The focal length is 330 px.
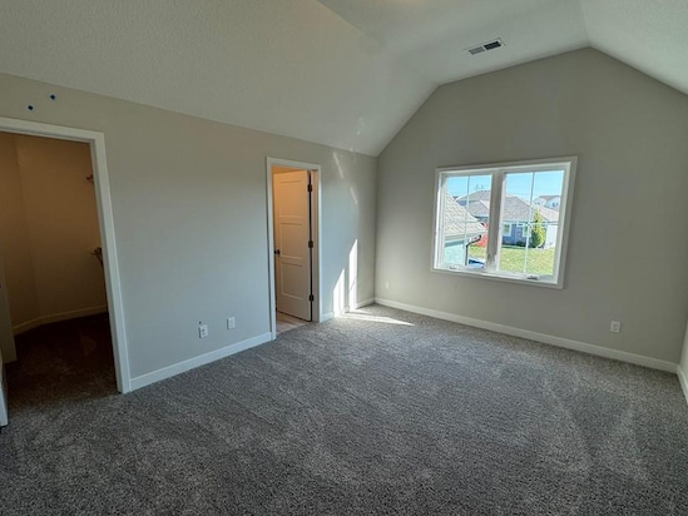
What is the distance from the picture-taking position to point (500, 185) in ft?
12.8

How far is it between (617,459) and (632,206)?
2318 mm

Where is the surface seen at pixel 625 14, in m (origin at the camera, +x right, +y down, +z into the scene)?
(1.86, -1.60, 2.15)

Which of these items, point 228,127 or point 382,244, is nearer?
point 228,127

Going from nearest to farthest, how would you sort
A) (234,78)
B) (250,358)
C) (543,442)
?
(543,442) → (234,78) → (250,358)

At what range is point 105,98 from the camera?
2437 millimetres

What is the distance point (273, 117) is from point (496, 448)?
3377 mm

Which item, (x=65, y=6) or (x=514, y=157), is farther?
(x=514, y=157)

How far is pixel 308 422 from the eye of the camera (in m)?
2.34

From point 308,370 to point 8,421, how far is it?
2.17 meters

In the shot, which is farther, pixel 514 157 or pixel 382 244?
pixel 382 244

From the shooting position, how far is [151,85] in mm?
2513

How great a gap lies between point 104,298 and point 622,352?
6551mm

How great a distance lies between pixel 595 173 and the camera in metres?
3.24

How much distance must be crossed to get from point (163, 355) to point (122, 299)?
24.7 inches

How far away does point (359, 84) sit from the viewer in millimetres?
3488

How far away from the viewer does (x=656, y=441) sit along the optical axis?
2.12 meters

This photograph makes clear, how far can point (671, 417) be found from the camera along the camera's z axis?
2.37 meters

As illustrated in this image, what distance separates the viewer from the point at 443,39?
9.91ft

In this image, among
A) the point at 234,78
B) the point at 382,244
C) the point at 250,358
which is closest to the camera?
the point at 234,78

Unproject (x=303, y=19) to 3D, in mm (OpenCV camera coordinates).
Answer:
(-303, -1826, 2528)

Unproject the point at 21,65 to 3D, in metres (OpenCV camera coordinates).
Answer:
(-1.97, -1.18, 2.04)

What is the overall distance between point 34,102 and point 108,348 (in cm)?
254
